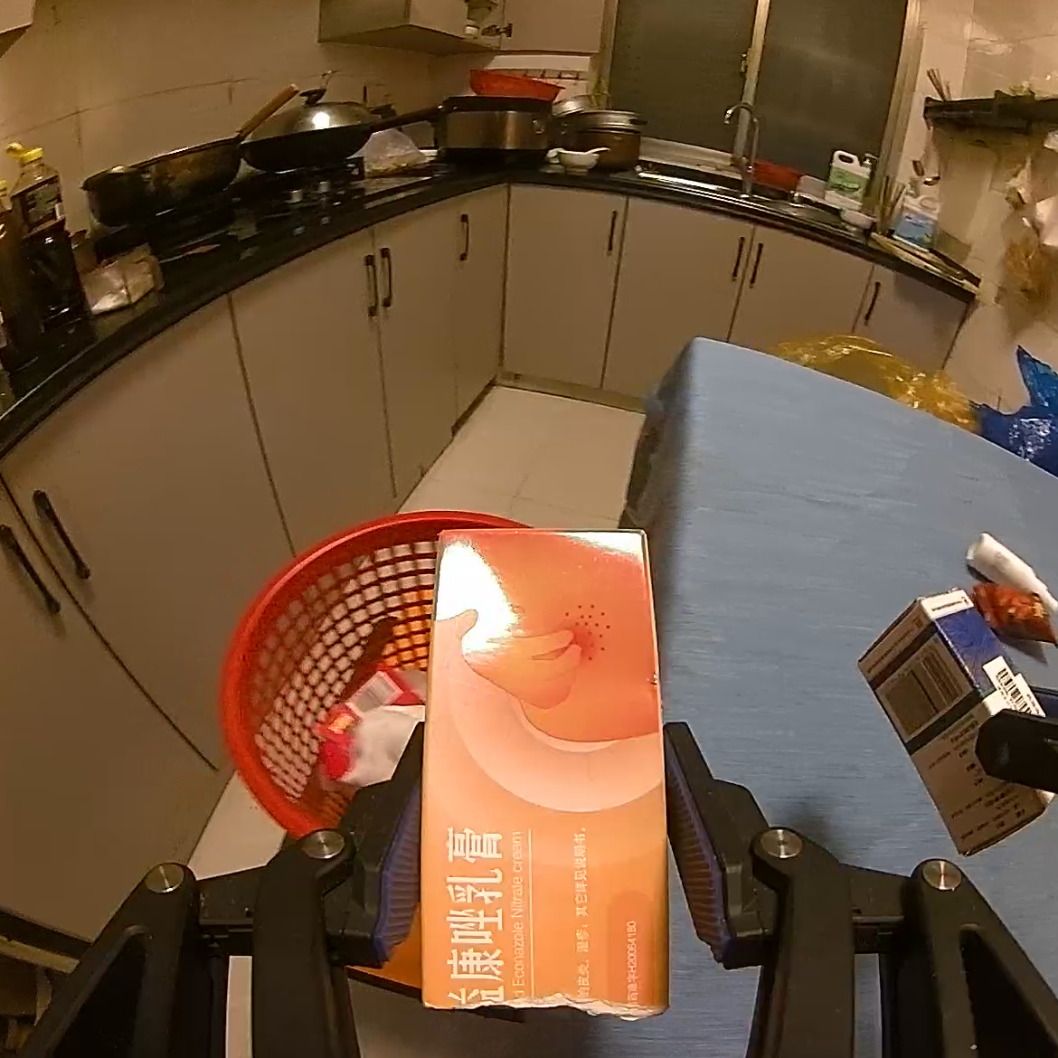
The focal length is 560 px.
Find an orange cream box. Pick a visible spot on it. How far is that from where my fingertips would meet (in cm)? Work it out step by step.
Where the fingertips would meet: pixel (551, 737), depth ≈ 13.1 cm
Orange cream box: pixel (543, 797), depth ≈ 9.7 cm
Forward = object depth - fingertip depth = 9.7 - 13.1 = -3.4 cm
Right of the fingertips ≈ -0.1 cm
Down from the fingertips ≈ 0.2 cm
Distance = sqrt(forward^2 + right^2 + down^2) = sqrt((-3.4)^2 + (-0.1)^2 + 0.2^2) = 3.4 cm
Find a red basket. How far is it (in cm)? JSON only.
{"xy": [353, 605], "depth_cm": 32.7}
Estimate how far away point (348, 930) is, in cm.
6.3
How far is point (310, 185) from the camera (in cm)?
77.8
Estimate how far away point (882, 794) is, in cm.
22.9
